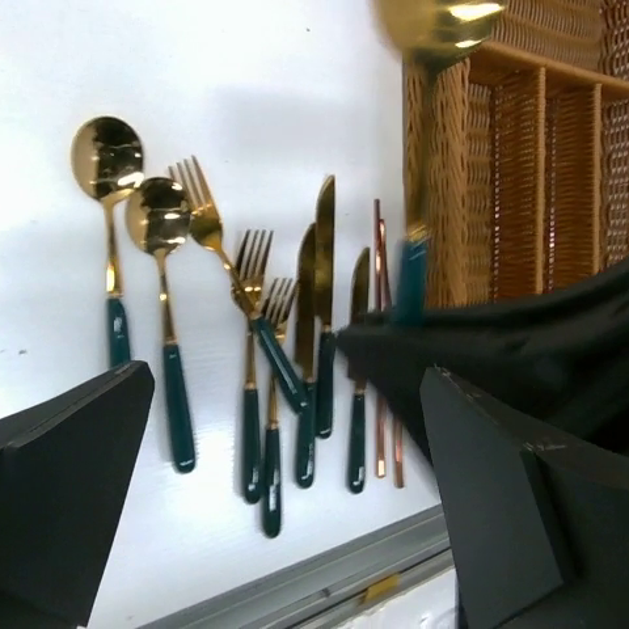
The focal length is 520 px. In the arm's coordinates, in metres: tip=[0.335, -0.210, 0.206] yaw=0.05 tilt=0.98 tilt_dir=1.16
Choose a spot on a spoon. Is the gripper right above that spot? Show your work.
Spoon: pixel (106, 153)
Spot straight below the gripper: (121, 333)
Gap right in the image ~ -0.011 m
Gap up in the image ~ 0.100 m
Image right, in the arm's axes = (cos(yaw), sin(yaw)) = (cos(0.05), sin(0.05)) = (0.999, 0.050)
Image up, in the arm's axes = (-sin(yaw), cos(yaw)) = (-0.050, 0.999)
Move = gap right * image right + gap up * image up = -0.011 * (0.999, 0.050) + 0.100 * (-0.050, 0.999) = (-0.016, 0.099) m
Goal = tip + move = (0.335, -0.210) + (-0.016, 0.099) = (0.319, -0.111) m
Distance to move = sqrt((-0.016)**2 + 0.099**2) = 0.100 m
Lined up (within 0.02 m)? 0.100 >= 0.02, so no
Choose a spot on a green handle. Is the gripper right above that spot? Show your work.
Green handle: pixel (181, 439)
Spot straight below the gripper: (121, 333)
Gap right in the image ~ 0.036 m
Gap up in the image ~ -0.068 m
Image right, in the arm's axes = (cos(yaw), sin(yaw)) = (cos(0.05), sin(0.05)) = (0.999, 0.050)
Image up, in the arm's axes = (-sin(yaw), cos(yaw)) = (-0.050, 0.999)
Move = gap right * image right + gap up * image up = 0.036 * (0.999, 0.050) + (-0.068) * (-0.050, 0.999) = (0.039, -0.066) m
Goal = tip + move = (0.335, -0.210) + (0.039, -0.066) = (0.374, -0.276) m
Distance to move = sqrt(0.039**2 + (-0.066)**2) = 0.077 m
Lined up (within 0.02 m)? 0.077 >= 0.02, so no
